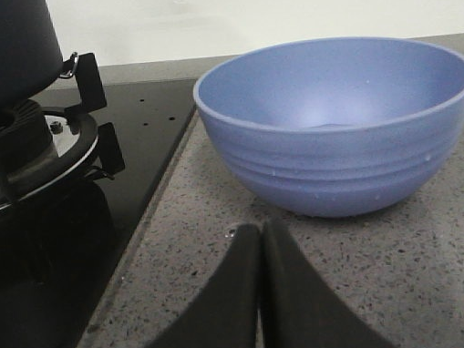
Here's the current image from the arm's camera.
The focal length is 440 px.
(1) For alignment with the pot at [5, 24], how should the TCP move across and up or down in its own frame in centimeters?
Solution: left 15.2; up 3.8
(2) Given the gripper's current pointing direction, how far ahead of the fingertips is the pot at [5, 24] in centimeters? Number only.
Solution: 17.7
